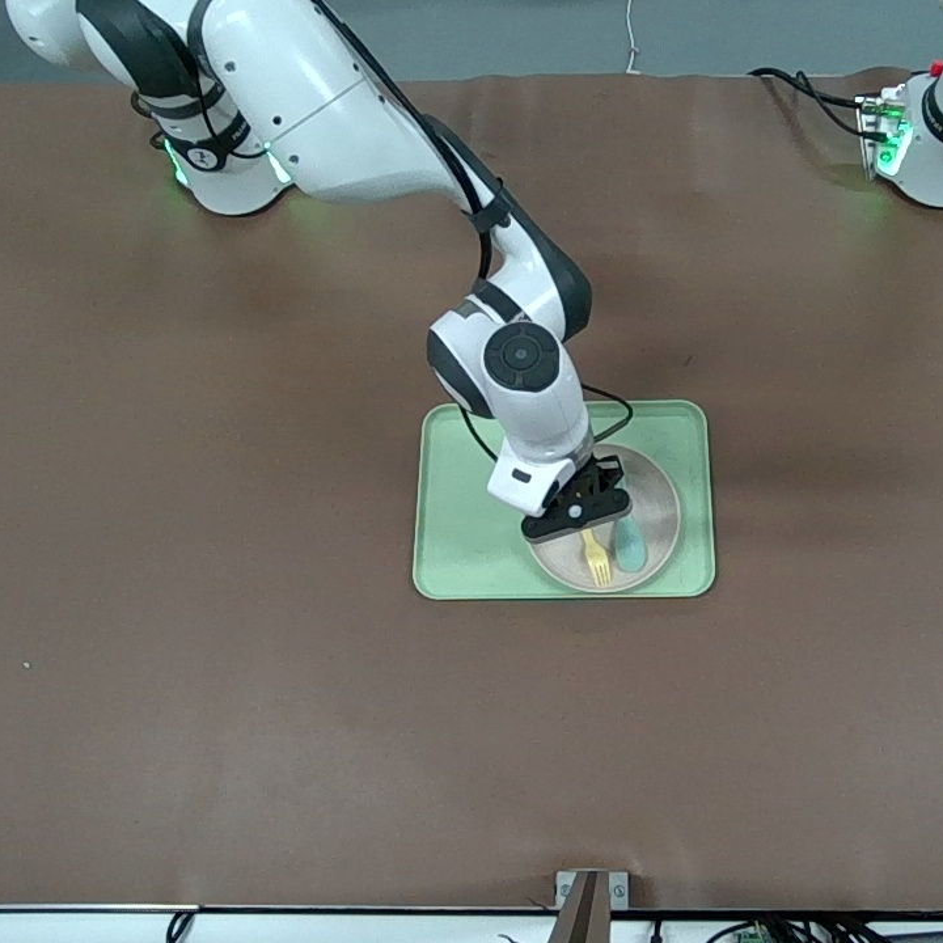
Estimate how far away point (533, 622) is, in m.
1.080
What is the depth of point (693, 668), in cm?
105.3
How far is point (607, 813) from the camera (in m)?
0.996
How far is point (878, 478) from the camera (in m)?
1.134
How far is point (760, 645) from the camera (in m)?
1.062
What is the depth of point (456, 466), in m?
1.153
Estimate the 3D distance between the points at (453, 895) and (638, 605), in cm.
39.2
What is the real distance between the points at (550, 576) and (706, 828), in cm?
34.5
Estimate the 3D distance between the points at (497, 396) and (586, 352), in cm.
44.8
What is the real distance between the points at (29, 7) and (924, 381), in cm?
114.9
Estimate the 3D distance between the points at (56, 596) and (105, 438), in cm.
22.1
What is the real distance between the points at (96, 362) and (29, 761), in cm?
53.7
